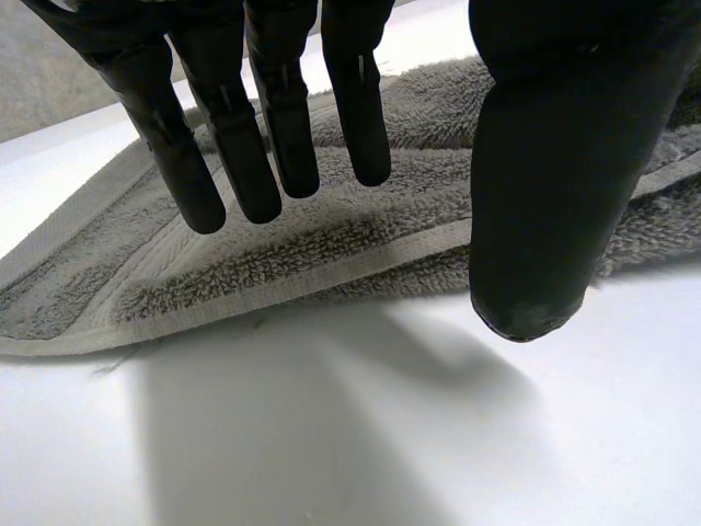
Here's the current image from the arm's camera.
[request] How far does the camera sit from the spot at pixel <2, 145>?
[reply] 54.7 cm
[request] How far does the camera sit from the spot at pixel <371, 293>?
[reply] 15.4 cm
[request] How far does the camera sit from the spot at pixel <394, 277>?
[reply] 15.3 cm
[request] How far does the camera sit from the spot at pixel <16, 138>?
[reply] 56.3 cm
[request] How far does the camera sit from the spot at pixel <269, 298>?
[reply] 15.1 cm
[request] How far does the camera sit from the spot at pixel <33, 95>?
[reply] 55.9 cm
